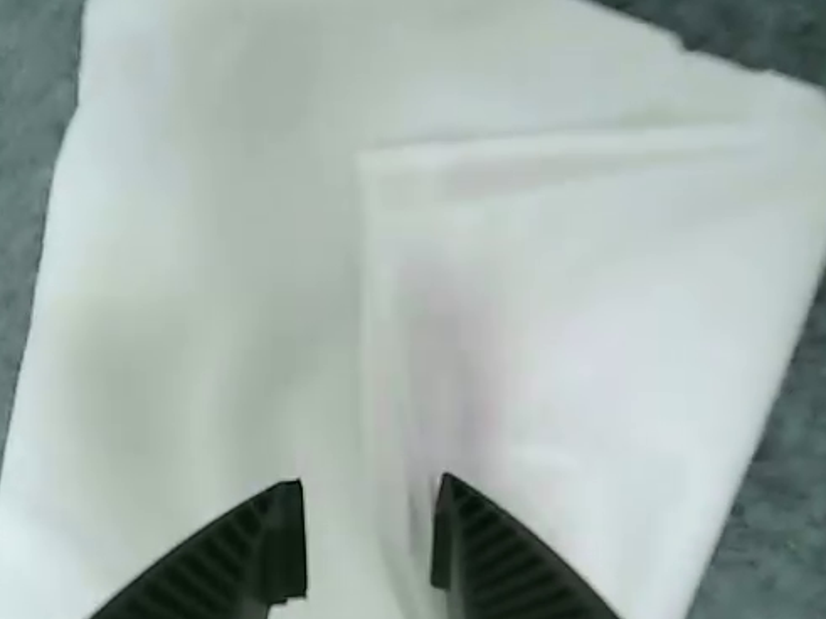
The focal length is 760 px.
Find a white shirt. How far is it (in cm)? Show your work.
Position in the image: (201, 222)
Edges: (33, 310), (752, 447)
Apparent span = √((752 − 33)² + (447 − 310)²) = 732 px
Physical span ≈ 14.8 cm
Depth = focal length × physical span ÷ apparent span = 760 × 14.8 ÷ 732 = 15.4 cm
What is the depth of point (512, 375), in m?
0.14
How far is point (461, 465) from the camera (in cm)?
14.3
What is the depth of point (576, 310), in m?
0.14
